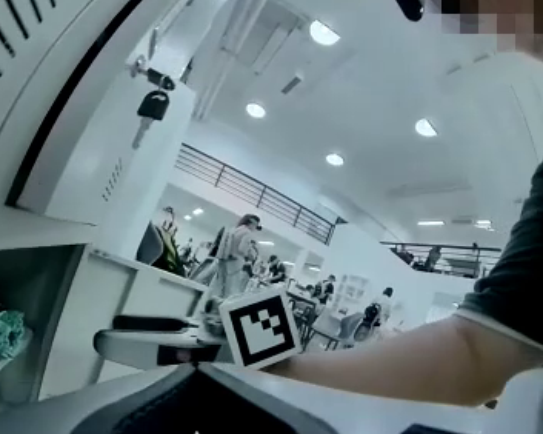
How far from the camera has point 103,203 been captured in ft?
0.913

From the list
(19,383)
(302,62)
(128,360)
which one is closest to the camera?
(128,360)

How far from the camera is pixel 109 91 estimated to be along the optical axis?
134 mm

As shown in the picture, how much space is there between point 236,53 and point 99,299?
5396 millimetres

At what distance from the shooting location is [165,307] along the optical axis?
39.1cm

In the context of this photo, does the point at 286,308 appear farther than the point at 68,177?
Yes

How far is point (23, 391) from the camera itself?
190 mm

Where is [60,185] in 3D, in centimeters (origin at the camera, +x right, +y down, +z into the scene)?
(-13.4, -2.7, 11.2)

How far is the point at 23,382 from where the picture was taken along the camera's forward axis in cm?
19.6

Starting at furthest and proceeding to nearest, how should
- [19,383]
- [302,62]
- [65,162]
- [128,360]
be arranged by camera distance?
[302,62] > [19,383] > [128,360] > [65,162]

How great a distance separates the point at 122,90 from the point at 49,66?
8.2cm

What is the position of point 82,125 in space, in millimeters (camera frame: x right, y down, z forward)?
(-119, -68, 118)

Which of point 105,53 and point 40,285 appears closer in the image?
point 105,53

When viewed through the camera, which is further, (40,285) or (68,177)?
(40,285)

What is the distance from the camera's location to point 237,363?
17.4 centimetres

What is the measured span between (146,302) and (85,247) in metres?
0.156

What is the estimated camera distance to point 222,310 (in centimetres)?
18.5

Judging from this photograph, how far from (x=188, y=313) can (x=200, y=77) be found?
19.407ft

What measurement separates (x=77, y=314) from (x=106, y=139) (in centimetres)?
30.0

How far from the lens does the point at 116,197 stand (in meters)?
0.355

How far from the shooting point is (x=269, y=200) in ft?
23.402

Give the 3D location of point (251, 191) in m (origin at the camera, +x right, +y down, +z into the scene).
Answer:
(-0.565, -0.748, 6.942)

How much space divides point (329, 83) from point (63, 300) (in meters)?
5.979
